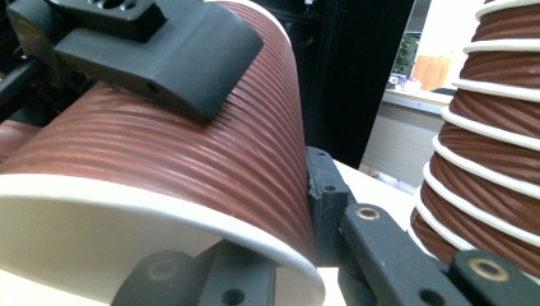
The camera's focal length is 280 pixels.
the point at [508, 87] vs the point at [427, 189] nearer ... point at [508, 87]
the point at [306, 160] depth (from camera) (inches) ... 3.8
the point at [457, 15] vs the point at [479, 293] nearer ... point at [479, 293]
the point at [373, 162]-the point at [156, 100] closer to camera ... point at [156, 100]
3D dist the point at [457, 15] to the point at [306, 160] (inches) ... 133.2
the point at [427, 189] / the point at [508, 87] distance (inches) ... 2.2
measured distance the point at [156, 100] to the point at [479, 293] (inches) ... 2.9
